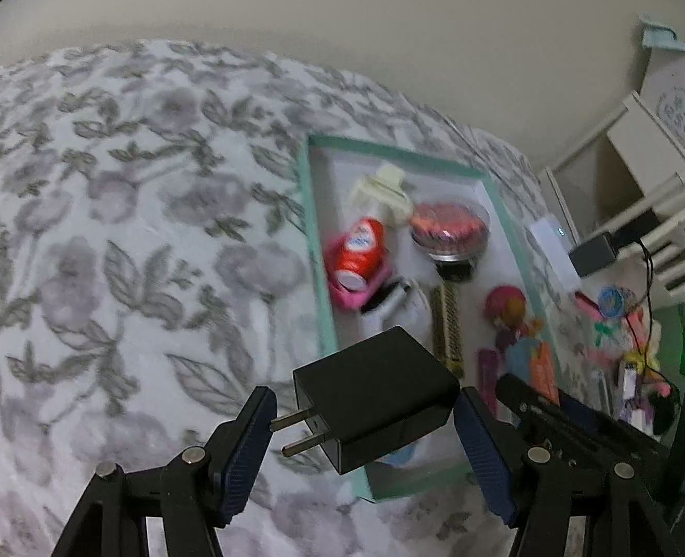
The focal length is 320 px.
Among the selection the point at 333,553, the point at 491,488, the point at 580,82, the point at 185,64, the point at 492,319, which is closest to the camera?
the point at 491,488

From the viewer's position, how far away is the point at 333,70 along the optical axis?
0.406 meters

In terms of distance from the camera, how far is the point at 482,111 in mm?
477

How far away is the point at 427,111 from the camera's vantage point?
44.5 cm

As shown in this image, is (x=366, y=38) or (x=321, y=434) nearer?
(x=321, y=434)

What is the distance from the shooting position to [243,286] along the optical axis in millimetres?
224

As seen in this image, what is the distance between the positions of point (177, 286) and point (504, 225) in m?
0.343

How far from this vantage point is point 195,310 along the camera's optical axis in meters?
0.204

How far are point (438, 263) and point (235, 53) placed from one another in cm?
40.2

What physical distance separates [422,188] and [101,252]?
31.9cm

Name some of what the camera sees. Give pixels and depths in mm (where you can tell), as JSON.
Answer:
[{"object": "floral bedspread", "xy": [104, 264], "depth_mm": 191}, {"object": "teal-rimmed white box", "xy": [319, 243]}, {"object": "black plug charger", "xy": [375, 397], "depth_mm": 104}]

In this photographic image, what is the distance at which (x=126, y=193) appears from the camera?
0.721 feet

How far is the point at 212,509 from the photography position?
0.179 ft

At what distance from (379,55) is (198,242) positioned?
15.69 inches

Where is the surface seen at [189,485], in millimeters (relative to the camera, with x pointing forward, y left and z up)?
(57, 37, -47)

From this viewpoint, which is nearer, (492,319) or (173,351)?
(173,351)

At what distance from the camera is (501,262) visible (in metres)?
0.340

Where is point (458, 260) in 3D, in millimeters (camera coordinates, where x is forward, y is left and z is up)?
(254, -96, 17)
